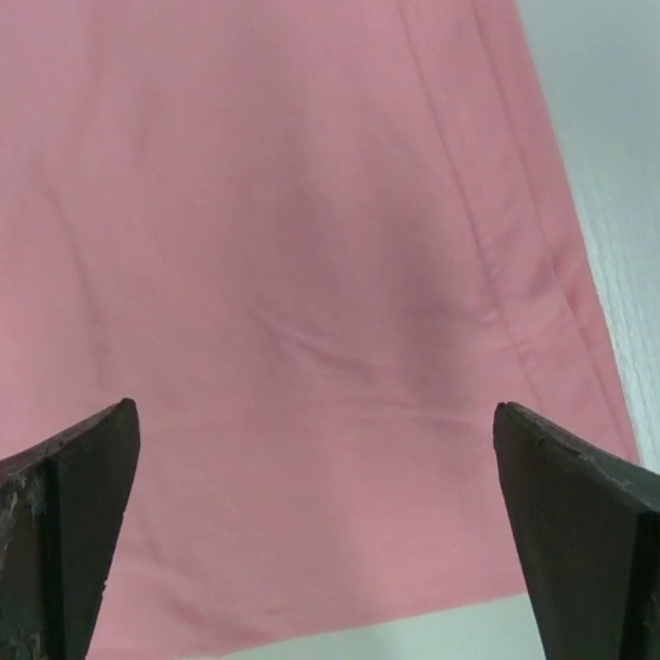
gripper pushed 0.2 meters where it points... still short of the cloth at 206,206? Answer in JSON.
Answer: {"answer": false}
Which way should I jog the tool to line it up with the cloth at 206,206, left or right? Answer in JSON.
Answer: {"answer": "left"}
